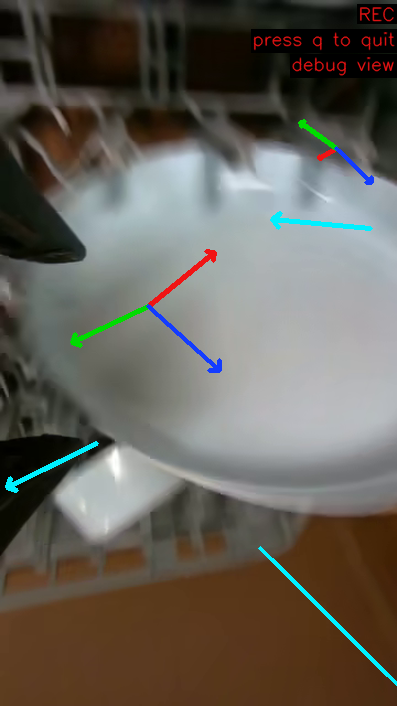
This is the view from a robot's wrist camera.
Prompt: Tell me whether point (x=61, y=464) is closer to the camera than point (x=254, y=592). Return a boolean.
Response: true

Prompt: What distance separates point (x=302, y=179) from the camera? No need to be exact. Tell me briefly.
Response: Around 20 centimetres.

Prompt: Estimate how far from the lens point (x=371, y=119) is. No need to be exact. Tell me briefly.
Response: About 21 centimetres.

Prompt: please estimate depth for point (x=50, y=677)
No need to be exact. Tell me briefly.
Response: Looks like 41 centimetres.

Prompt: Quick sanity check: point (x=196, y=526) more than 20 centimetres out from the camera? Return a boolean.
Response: true

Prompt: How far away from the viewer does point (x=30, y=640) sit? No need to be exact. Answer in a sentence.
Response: That's 43 centimetres.

